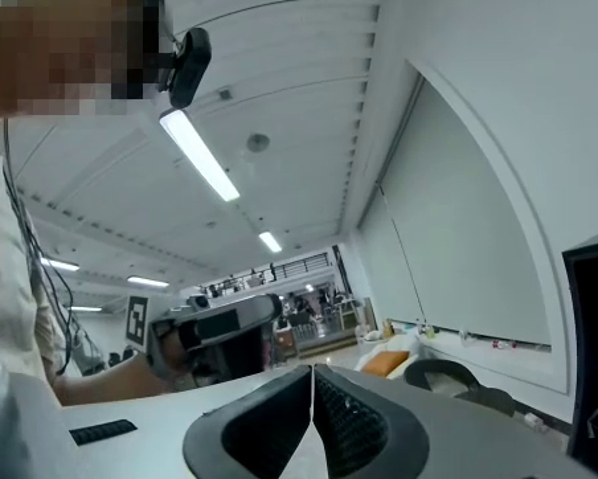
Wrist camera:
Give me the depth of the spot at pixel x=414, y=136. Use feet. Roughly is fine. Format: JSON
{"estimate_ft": 5}

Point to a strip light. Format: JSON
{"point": [203, 154]}

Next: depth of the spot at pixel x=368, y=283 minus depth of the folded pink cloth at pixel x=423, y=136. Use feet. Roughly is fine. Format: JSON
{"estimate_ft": null}

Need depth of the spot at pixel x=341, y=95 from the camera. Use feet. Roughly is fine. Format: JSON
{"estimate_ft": 6}

